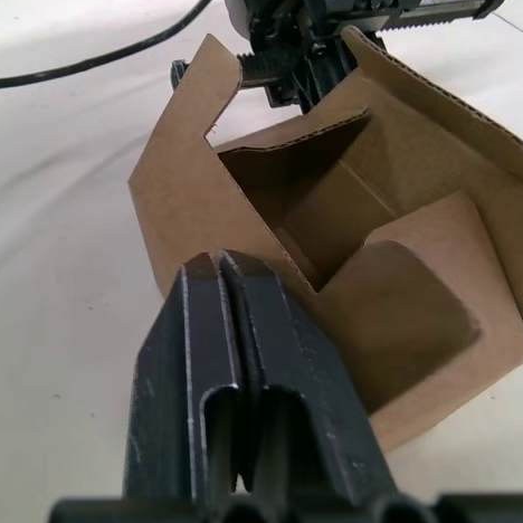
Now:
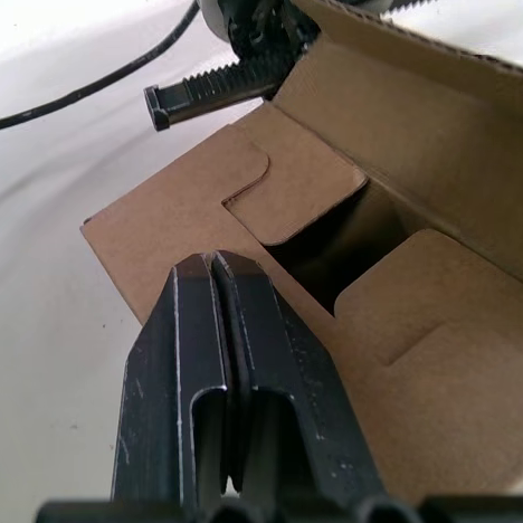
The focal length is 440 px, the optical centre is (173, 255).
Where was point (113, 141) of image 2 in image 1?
[108, 141]
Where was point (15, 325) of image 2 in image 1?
[4, 301]
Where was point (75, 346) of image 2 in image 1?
[62, 325]
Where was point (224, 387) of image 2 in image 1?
on the gripper
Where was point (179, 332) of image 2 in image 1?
on the gripper
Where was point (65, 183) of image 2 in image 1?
[59, 175]
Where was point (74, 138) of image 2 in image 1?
[71, 133]
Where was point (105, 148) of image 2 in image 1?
[100, 146]
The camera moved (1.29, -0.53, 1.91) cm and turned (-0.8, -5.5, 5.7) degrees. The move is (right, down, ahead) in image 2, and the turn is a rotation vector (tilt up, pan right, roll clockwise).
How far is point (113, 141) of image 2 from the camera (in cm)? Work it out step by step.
In image 1: (108, 141)
Lens distortion: small
Corrected for the turn = (108, 141) rotated by (0.8, 5.5, -5.7) degrees = (139, 141)
Disparity in x = 139 - 113 = 26 px
Pixels from centre = 139 - 173 = -34 px
Depth = (focal length · move right - pixels from centre · move ahead) / disparity = (440 · 1.29 - (-34) · 1.91) / 26 = (567.6 - (-64.94)) / 26 = 632.54 / 26 = 24.3 cm
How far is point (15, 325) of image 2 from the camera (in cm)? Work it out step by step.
In image 1: (4, 301)
Lens distortion: small
Corrected for the turn = (4, 301) rotated by (0.8, 5.5, -5.7) degrees = (56, 307)
Disparity in x = 56 - 15 = 41 px
Pixels from centre = 56 - 173 = -117 px
Depth = (focal length · move right - pixels from centre · move ahead) / disparity = (440 · 1.29 - (-117) · 1.91) / 41 = (567.6 - (-223.47)) / 41 = 791.07 / 41 = 19.3 cm
